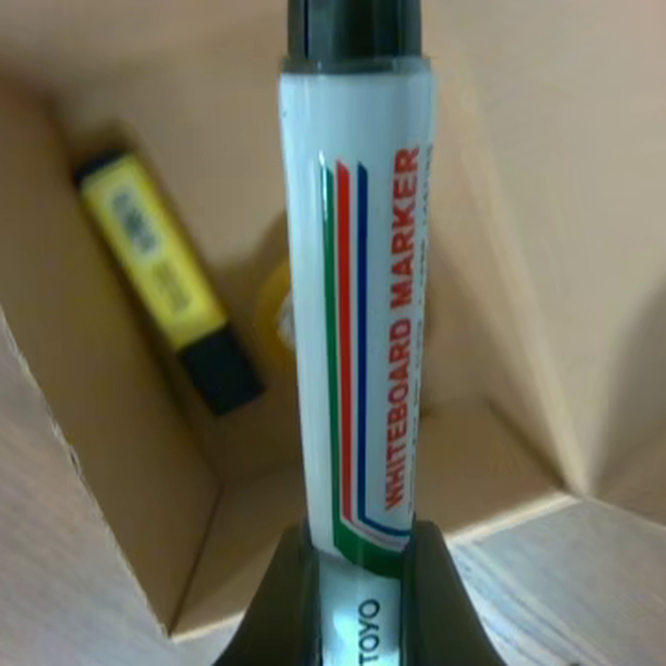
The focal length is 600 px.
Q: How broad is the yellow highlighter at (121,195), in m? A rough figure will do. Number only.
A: 0.03
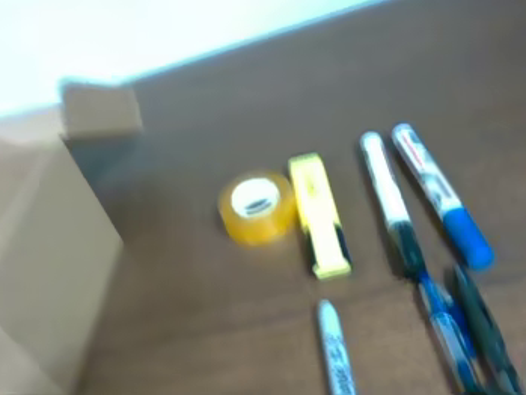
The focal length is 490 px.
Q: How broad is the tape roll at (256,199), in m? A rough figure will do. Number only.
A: 0.05
